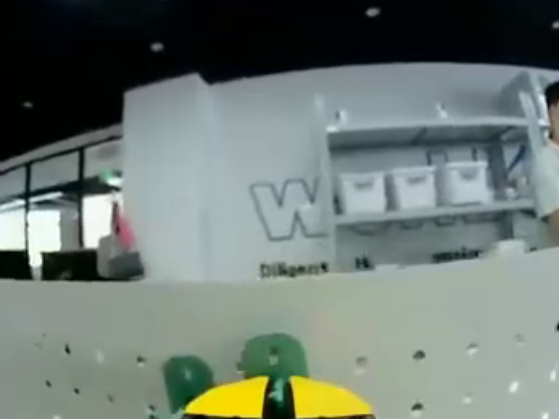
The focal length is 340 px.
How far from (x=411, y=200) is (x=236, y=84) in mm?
1791

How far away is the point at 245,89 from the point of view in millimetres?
2808

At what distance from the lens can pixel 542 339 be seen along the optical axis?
120 millimetres

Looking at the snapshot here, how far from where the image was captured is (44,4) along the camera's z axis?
1601 millimetres

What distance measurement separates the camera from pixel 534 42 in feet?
7.33

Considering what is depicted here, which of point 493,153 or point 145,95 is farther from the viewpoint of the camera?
point 145,95

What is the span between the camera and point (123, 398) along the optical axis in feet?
0.47

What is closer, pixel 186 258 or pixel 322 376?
pixel 322 376

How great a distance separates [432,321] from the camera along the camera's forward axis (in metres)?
0.13

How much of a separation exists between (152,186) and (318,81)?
5.320 feet

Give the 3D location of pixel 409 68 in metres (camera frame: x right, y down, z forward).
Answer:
(1.117, -1.217, 2.609)

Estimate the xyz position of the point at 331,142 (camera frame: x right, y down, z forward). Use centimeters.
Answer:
(34.1, -44.4, 222.0)

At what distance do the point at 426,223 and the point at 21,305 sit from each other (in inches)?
101.92

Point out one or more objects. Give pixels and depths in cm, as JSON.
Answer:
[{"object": "plate", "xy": [498, 355], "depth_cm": 12.3}, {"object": "green hook assembly", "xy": [274, 355], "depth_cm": 12.4}]

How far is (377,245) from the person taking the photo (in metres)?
2.45

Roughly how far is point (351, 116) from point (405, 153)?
52.0 cm

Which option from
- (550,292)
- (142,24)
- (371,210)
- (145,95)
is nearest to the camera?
(550,292)

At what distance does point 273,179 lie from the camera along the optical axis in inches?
105.73
